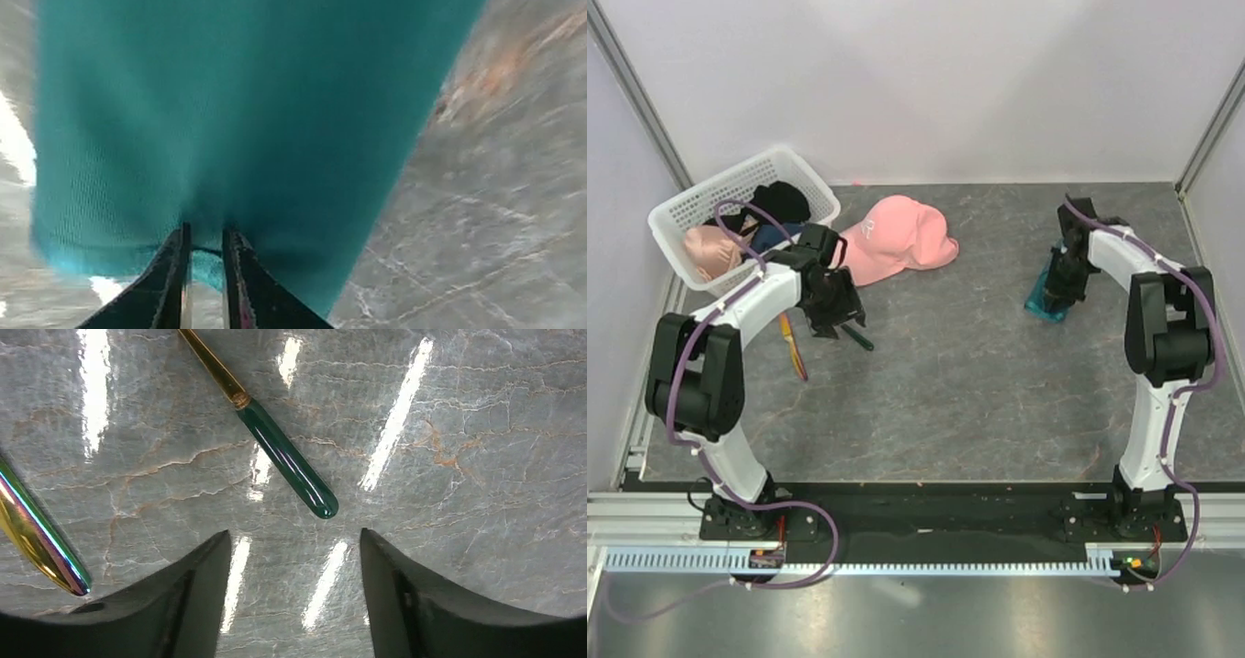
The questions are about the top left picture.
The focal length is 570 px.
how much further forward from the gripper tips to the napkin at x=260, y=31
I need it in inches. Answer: 0.7in
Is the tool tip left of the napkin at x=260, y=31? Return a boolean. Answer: True
